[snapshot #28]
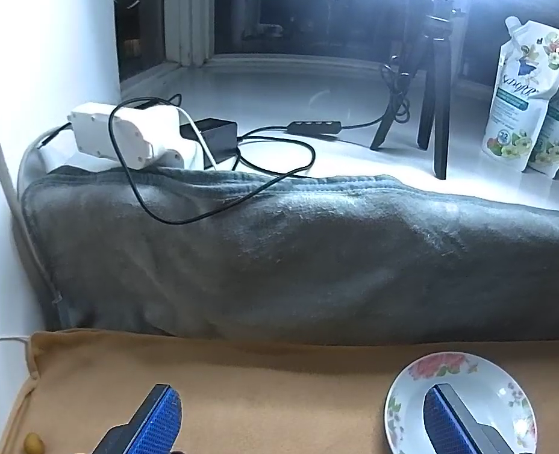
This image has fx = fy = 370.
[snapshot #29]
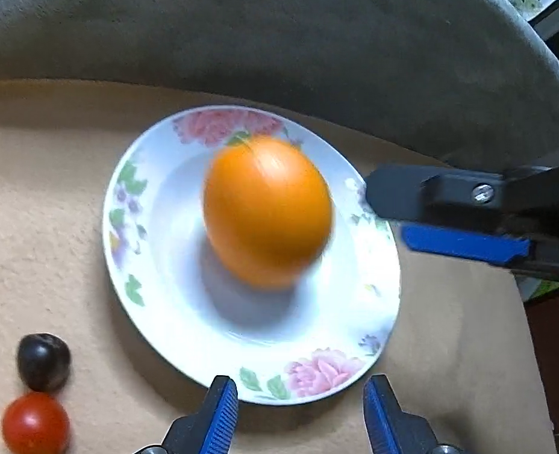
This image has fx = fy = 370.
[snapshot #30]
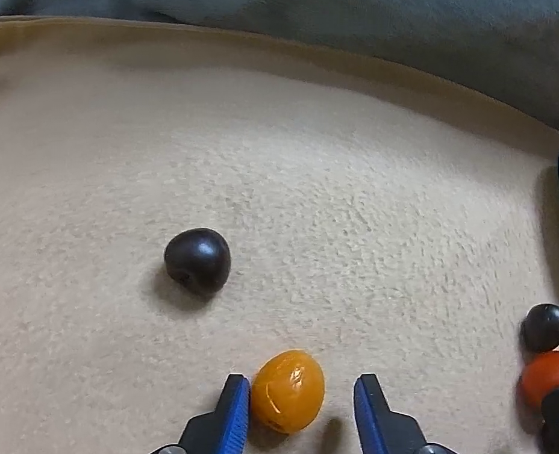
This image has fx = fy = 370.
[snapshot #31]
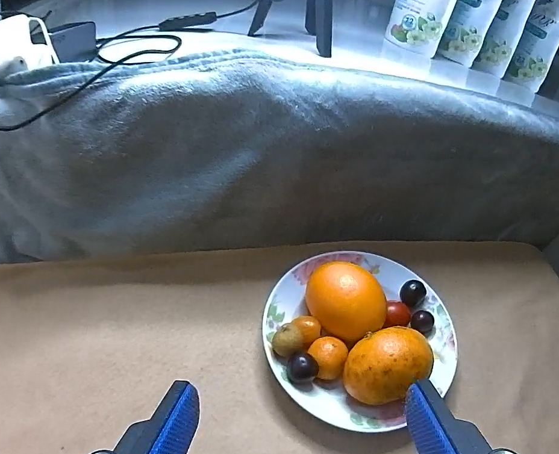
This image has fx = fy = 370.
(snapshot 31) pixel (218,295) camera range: 0.35 meters
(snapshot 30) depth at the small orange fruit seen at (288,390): 0.11 meters
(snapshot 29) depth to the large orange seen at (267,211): 0.15 meters
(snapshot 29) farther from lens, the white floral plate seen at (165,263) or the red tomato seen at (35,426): the white floral plate
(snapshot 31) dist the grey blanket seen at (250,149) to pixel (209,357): 0.18 meters
